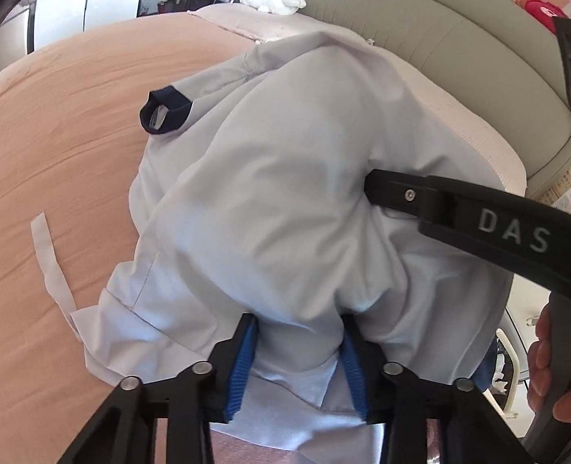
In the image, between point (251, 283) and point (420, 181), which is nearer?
point (420, 181)

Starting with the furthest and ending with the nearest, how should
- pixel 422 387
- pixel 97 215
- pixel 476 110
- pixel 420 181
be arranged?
pixel 476 110 > pixel 97 215 > pixel 420 181 > pixel 422 387

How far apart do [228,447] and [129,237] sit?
17.0 centimetres

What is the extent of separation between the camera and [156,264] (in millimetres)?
135

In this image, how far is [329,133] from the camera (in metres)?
0.100

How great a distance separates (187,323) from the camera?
0.126m

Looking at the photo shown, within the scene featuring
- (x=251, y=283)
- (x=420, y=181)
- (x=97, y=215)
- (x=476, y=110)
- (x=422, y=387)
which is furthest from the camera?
(x=476, y=110)

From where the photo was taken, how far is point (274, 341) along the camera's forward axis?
104mm

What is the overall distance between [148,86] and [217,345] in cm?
42.2

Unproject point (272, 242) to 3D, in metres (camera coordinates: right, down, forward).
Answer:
(-0.005, 0.004, 0.098)

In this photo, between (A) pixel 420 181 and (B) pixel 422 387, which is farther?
(A) pixel 420 181

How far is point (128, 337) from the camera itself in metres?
0.124

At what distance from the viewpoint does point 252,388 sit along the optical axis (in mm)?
108

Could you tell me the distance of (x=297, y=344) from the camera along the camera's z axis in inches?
3.94

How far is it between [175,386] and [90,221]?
18.4cm

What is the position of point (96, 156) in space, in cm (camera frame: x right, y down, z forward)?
(-21.0, -8.9, 21.3)

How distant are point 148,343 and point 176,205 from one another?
3.33 inches

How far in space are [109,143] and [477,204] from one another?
32.9cm

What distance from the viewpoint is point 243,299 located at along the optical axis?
0.105 meters

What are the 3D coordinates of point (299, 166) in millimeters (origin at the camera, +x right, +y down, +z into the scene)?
(6, -27, 101)

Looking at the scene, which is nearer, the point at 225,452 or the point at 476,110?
the point at 225,452

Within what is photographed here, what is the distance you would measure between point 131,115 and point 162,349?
0.301 metres

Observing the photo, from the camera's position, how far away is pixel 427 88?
59.7cm
